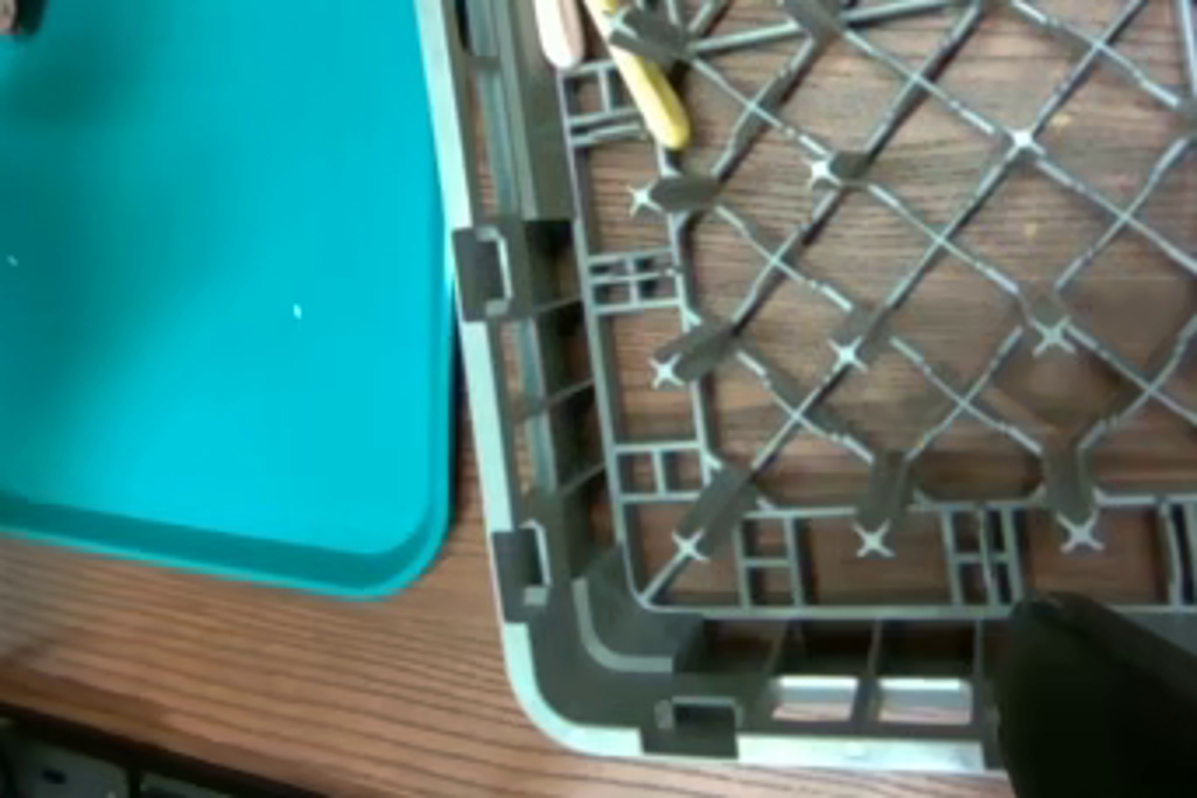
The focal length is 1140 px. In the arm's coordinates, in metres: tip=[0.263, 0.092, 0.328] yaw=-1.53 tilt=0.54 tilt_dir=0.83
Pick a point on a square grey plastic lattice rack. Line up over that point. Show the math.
Square grey plastic lattice rack: pixel (876, 344)
Where the gripper would land: (841, 289)
Offset right in the image ~ 0.011 m
Offset up in the image ~ -0.018 m
Image right, in the arm's axes = (cos(yaw), sin(yaw)) = (cos(-1.53), sin(-1.53)) = (0.041, -0.999)
Image up, in the arm's axes = (-sin(yaw), cos(yaw)) = (0.999, 0.041)
Move = offset right * image right + offset up * image up = 0.011 * (0.041, -0.999) + (-0.018) * (0.999, 0.041) = (-0.018, -0.012) m
New position = tip + move = (0.263, 0.092) + (-0.018, -0.012) = (0.245, 0.080) m
Length of the move = sqrt((-0.018)**2 + (-0.012)**2) = 0.022 m
Lined up already (within 0.02 m)? 0.022 >= 0.02, so no
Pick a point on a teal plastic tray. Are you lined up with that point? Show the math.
Teal plastic tray: pixel (183, 295)
Where the gripper would land: (841, 289)
Offset right in the image ~ -0.290 m
Offset up in the image ~ -0.018 m
Image right, in the arm's axes = (cos(yaw), sin(yaw)) = (cos(-1.53), sin(-1.53)) = (0.041, -0.999)
Image up, in the arm's axes = (-sin(yaw), cos(yaw)) = (0.999, 0.041)
Move = offset right * image right + offset up * image up = -0.290 * (0.041, -0.999) + (-0.018) * (0.999, 0.041) = (-0.030, 0.289) m
New position = tip + move = (0.263, 0.092) + (-0.030, 0.289) = (0.233, 0.381) m
Length of the move = sqrt((-0.030)**2 + 0.289**2) = 0.291 m
Lined up (within 0.02 m)? 0.291 >= 0.02, so no
